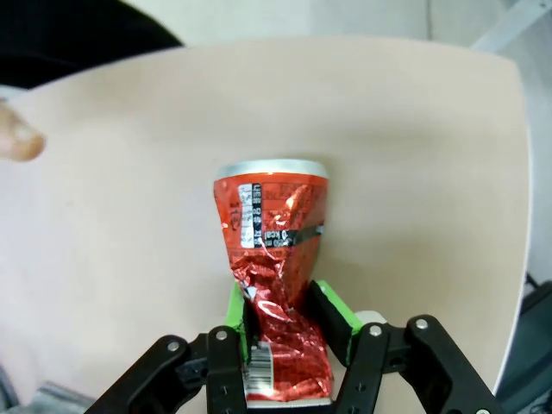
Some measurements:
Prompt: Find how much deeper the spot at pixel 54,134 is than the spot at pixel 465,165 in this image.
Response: 3.6 cm

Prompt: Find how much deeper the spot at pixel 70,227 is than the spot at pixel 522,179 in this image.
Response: 4.7 cm

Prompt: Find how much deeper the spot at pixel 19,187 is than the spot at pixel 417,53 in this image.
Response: 4.9 cm

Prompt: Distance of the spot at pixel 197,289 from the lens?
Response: 18.6 cm

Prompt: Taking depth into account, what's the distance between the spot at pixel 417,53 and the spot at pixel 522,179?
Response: 10.0 cm

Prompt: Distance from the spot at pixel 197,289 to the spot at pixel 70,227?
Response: 10.8 cm

